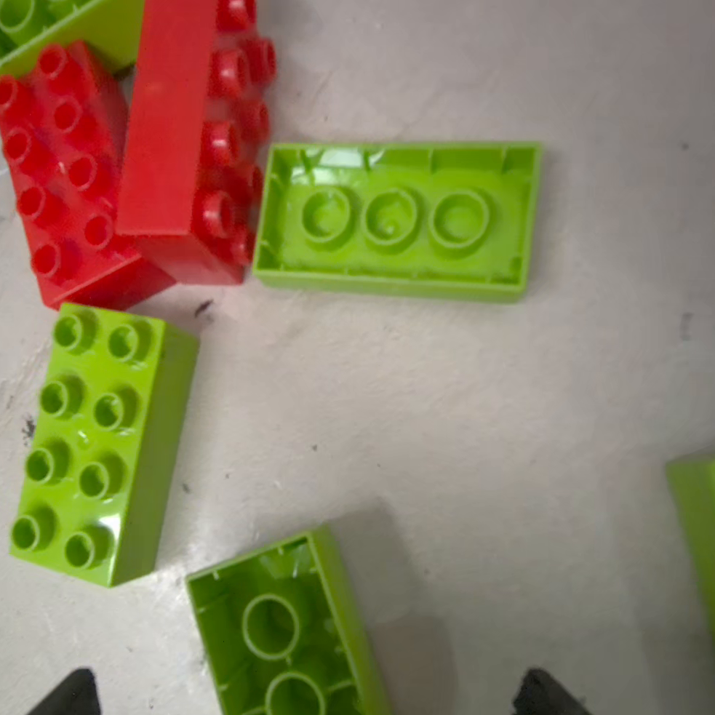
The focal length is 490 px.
to avoid bumping into the red lego near (207, 65), should the gripper go left or right? Right.
Up or down: which image direction moves the gripper toward the red lego near (207, 65)? Up.
